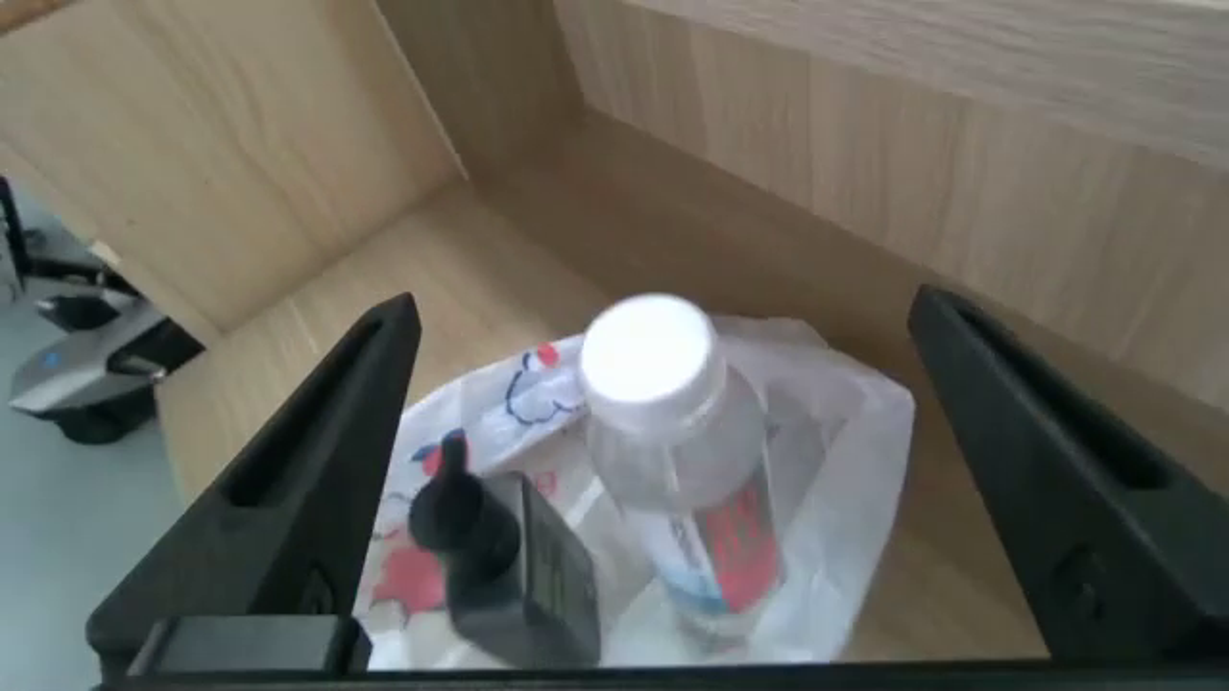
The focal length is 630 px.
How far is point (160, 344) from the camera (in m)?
1.48
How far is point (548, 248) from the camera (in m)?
0.52
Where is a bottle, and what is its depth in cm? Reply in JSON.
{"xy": [488, 526], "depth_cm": 22.7}
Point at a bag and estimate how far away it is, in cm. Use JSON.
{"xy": [838, 409], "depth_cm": 28.5}
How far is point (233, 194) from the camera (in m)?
0.52
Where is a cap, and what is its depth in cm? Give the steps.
Pixel: (650, 356)
Opposite edges: (585, 387), (716, 343)
Span in pixels = sqrt((716 - 585)^2 + (387 - 343)^2) = 138 px
Actual span ≈ 3.5 cm
Depth = focal length * actual span / span in pixels = 630 * 3.5 / 138 = 16.0 cm
